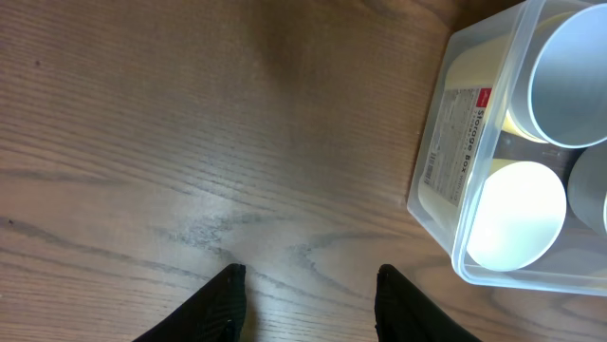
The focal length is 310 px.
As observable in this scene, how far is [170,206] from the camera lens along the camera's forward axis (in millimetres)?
260

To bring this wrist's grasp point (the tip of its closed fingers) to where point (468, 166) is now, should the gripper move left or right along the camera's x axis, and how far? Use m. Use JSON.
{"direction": "right", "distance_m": 0.102}

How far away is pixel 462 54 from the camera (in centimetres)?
23.1

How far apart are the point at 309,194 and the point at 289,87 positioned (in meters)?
0.09

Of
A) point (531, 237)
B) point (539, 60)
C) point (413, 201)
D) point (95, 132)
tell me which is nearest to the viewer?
point (539, 60)

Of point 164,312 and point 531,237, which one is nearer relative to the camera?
point 531,237

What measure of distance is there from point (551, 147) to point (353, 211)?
0.678 ft

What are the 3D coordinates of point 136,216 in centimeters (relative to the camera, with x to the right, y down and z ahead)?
(-14.2, 3.5, 25.8)

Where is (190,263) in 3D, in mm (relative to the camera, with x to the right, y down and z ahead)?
(-103, 80, 276)

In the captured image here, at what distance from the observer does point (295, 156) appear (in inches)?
10.43

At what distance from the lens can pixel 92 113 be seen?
233mm

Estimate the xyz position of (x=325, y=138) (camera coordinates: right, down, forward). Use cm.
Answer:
(1.7, -3.1, 26.5)

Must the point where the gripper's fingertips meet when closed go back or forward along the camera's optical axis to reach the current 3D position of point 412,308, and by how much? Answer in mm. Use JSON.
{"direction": "back", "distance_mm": 29}

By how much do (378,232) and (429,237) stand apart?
54 millimetres

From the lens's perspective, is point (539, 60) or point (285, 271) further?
point (285, 271)

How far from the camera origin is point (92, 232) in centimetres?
25.6

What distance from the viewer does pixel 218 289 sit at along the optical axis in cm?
7.5

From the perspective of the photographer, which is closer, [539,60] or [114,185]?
[539,60]

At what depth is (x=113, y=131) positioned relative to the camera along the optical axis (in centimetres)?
23.8

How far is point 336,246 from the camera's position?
0.962 ft

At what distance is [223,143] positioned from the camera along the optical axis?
0.832 feet

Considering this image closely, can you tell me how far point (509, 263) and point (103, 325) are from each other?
33.8 centimetres

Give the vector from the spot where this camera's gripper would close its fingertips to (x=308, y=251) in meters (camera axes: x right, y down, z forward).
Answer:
(0.004, 0.038, 0.195)

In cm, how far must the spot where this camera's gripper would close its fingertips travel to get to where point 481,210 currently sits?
15.8

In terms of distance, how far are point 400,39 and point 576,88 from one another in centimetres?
12.5

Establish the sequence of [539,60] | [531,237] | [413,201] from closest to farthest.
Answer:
[539,60], [531,237], [413,201]

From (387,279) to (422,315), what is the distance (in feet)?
0.06
